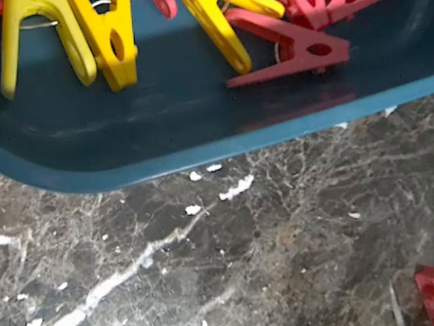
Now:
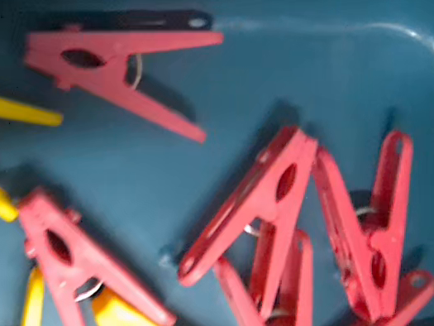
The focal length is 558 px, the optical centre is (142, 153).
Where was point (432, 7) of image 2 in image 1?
out of view
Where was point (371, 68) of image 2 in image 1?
out of view
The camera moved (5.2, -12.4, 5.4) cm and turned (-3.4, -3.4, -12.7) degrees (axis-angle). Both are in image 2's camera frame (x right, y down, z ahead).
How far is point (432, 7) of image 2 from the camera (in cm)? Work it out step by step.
Same point in image 1: out of view, so can't triangulate
Depth by eye ≈ 17.1 cm
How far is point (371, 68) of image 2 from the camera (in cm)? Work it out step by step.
Same point in image 1: out of view, so can't triangulate
Depth by eye ≈ 18.2 cm
